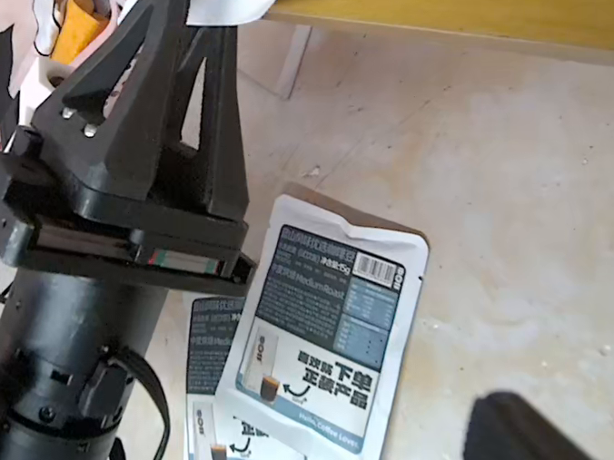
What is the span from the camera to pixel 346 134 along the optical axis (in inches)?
15.74

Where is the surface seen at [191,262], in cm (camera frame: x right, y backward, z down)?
(-4.3, -22.3, 1.0)

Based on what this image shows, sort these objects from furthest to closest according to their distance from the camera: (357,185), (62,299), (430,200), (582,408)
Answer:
(357,185)
(430,200)
(582,408)
(62,299)

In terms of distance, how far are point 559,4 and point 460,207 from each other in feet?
0.59

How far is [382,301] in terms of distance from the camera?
36.2 cm

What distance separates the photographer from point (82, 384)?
22.1cm

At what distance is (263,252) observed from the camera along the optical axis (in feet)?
1.30

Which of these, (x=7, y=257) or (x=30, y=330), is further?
(x=30, y=330)

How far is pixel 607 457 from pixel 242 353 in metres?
0.18

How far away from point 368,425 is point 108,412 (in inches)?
6.53

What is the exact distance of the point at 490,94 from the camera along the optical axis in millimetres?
358

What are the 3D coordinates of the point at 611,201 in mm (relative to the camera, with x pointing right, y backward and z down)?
(140, -325, -17)

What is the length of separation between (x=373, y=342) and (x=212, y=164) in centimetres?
17.3

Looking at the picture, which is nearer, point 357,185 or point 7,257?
point 7,257

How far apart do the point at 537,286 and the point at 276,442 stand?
0.538 ft

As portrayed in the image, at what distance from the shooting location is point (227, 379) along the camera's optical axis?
0.39 m

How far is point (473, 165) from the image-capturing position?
358mm

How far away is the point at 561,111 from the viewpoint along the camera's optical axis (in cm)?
34.0

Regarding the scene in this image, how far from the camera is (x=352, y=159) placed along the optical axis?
1.293ft

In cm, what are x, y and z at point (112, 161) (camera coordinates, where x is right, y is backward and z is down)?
(-6.3, -19.0, -2.1)

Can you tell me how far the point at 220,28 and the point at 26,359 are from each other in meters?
0.14

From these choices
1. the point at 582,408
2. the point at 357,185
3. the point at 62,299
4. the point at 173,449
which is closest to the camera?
the point at 62,299

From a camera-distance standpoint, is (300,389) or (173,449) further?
(173,449)
